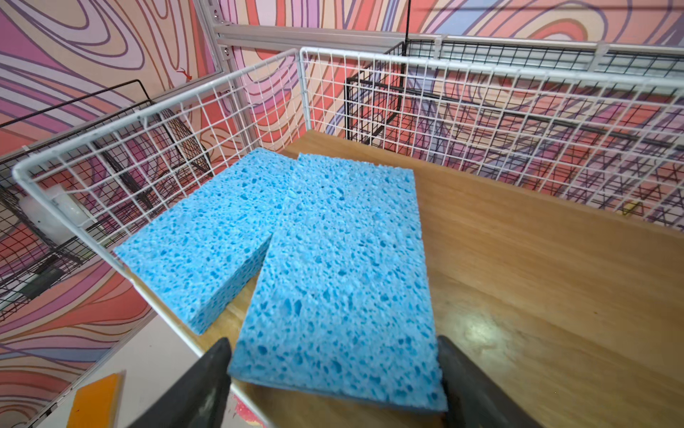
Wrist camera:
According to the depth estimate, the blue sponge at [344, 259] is 4.2 inches from the camera.
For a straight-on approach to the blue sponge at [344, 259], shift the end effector 0.3 inches right and 0.9 inches up.
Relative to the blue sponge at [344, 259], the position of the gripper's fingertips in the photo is lower.
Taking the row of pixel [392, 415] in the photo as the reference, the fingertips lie above it.
